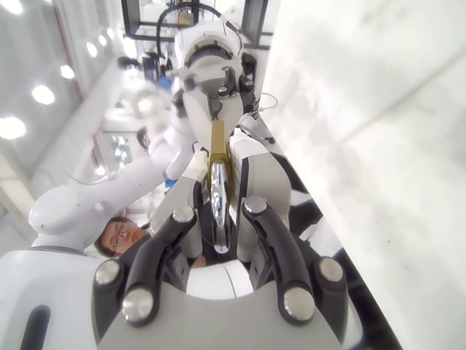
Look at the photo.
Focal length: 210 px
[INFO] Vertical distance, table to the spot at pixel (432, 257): 0.0 centimetres
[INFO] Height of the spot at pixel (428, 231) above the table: 0.0 centimetres
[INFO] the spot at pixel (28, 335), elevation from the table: 40.6 centimetres
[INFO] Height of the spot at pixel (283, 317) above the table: 19.5 centimetres
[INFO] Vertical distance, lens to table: 22.0 centimetres
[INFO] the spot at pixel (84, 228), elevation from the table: 42.1 centimetres
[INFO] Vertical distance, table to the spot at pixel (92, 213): 40.9 centimetres
